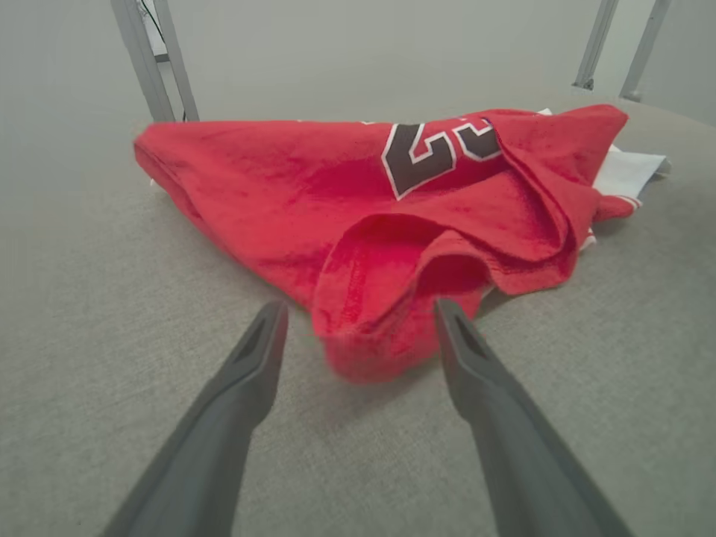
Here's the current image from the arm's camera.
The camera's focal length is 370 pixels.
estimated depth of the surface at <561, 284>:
199 millimeters
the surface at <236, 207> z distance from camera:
187 millimeters
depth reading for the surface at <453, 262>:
153 millimeters
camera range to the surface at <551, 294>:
193 millimeters
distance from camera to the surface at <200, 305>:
180 millimeters
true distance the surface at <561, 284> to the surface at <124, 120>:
624 millimeters
